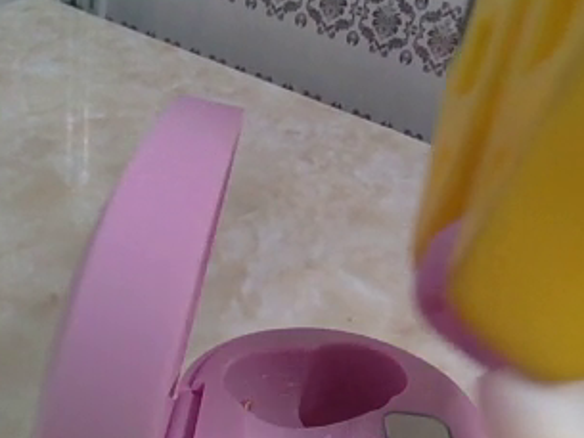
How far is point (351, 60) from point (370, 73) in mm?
24

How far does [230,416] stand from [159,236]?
34 millimetres

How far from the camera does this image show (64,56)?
0.721 metres

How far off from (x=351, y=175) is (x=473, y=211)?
0.557 meters

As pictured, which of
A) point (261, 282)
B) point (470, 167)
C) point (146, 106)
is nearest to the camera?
point (470, 167)

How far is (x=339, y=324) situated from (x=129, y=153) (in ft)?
0.755

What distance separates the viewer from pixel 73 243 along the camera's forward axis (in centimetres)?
48.3

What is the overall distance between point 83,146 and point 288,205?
0.164m

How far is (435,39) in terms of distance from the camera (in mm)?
743

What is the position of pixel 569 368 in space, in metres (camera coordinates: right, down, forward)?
(0.027, 0.015, 0.072)

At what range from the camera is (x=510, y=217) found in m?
0.065

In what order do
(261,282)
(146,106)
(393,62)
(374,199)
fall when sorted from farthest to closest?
(393,62)
(146,106)
(374,199)
(261,282)

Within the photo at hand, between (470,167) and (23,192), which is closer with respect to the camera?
(470,167)

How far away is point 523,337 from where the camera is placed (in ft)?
0.238

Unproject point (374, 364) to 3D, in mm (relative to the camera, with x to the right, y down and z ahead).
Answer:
(12, 21, 106)

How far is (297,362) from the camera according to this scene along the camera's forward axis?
10.6 centimetres

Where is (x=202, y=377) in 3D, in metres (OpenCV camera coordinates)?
(-0.012, 0.021, 0.097)

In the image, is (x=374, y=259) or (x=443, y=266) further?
(x=374, y=259)

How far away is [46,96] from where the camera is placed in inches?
25.43

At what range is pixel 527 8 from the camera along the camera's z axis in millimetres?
77

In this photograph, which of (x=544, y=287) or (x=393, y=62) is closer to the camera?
(x=544, y=287)

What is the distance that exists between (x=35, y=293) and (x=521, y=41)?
0.404 metres

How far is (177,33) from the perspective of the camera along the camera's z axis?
2.875 feet
